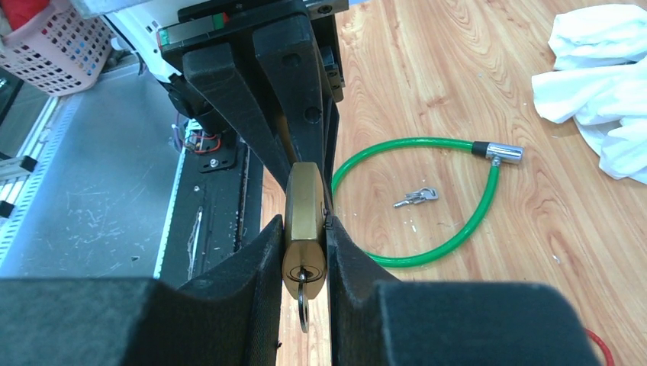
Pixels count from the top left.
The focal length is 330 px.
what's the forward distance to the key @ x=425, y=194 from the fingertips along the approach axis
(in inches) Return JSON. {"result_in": 7.1}
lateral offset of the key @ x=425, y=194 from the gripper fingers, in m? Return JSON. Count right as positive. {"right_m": 0.141}
